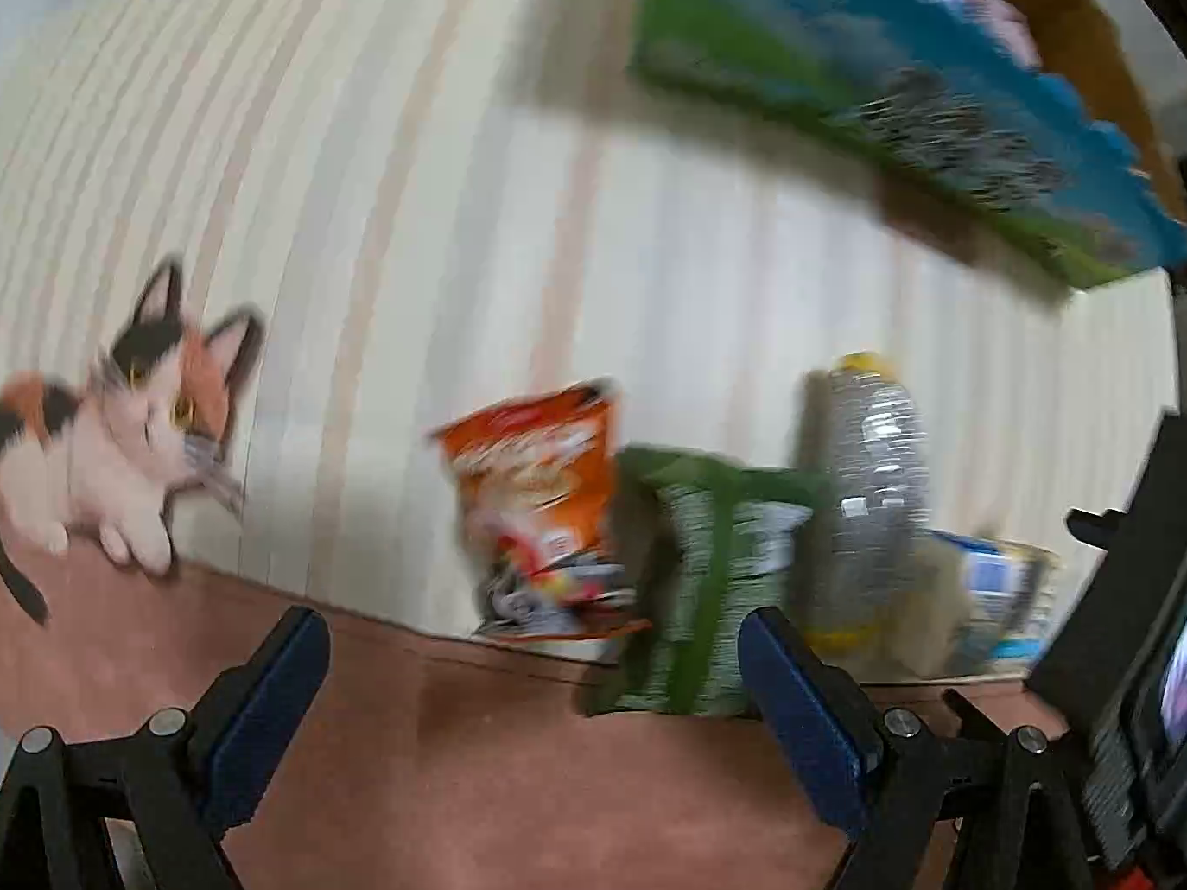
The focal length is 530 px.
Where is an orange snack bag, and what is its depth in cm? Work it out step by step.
Position in the image: (530, 462)
Edge pixels: (518, 400), (568, 638)
Size in pixels = √((568 - 518)² + (638 - 400)²) = 243 px
Physical size ≈ 8.8 cm
Depth = focal length · physical size / size in pixels = 530 · 8.8 / 243 = 19.2 cm
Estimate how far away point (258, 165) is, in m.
0.22
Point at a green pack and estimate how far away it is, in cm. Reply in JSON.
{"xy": [702, 529], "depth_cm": 18.0}
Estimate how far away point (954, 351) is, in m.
0.20
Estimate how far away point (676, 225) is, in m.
0.21
